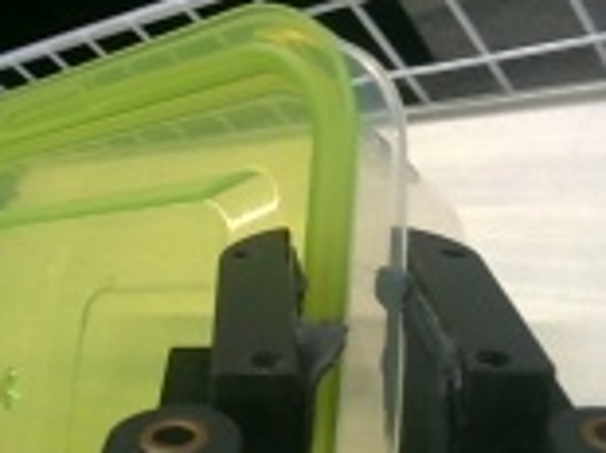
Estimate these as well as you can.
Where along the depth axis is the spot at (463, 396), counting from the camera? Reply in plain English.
The camera is separated from the spot at (463, 396) by 76mm.
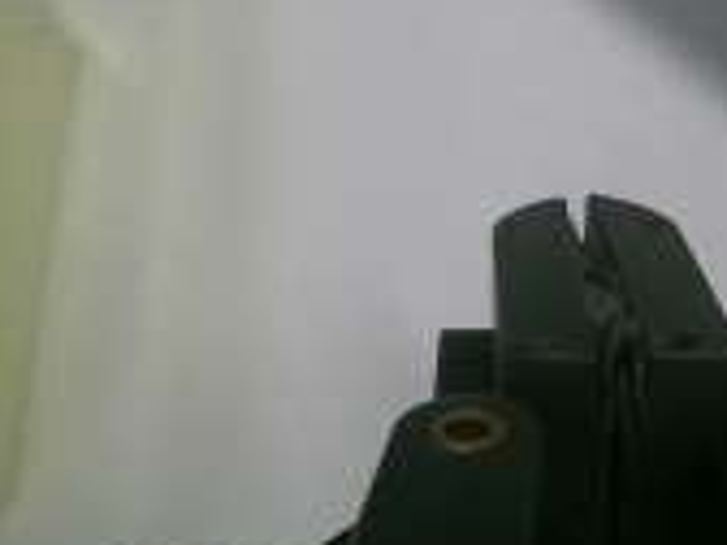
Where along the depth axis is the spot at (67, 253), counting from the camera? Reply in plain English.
The camera is separated from the spot at (67, 253) by 203mm.
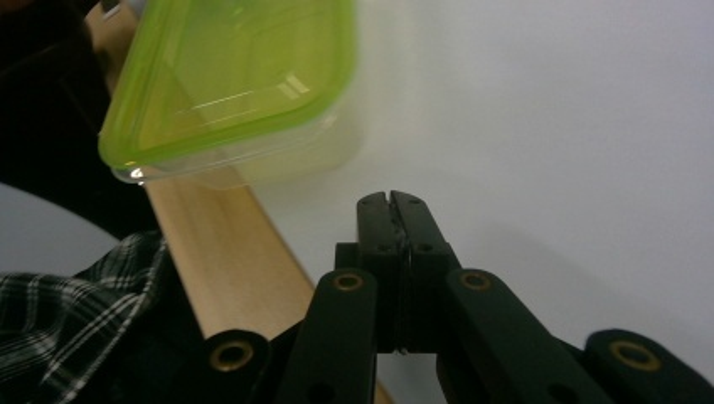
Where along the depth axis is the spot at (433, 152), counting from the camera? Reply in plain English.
The camera is separated from the spot at (433, 152) by 155mm.
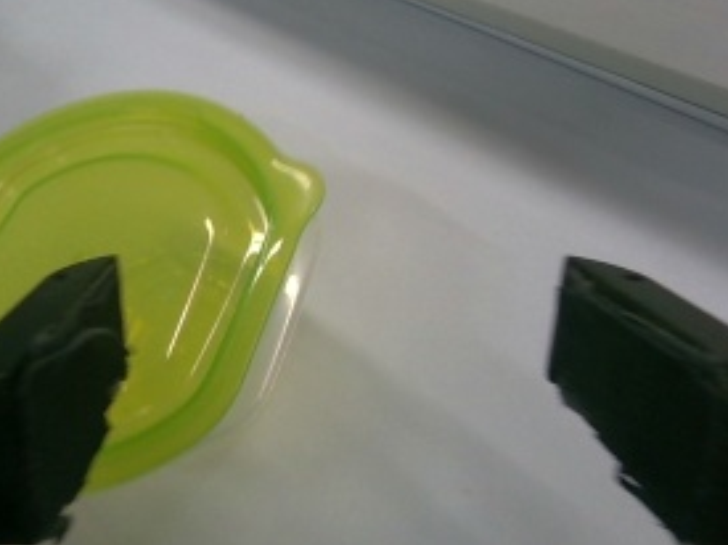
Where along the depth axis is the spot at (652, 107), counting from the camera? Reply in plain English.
The camera is separated from the spot at (652, 107) by 201mm.
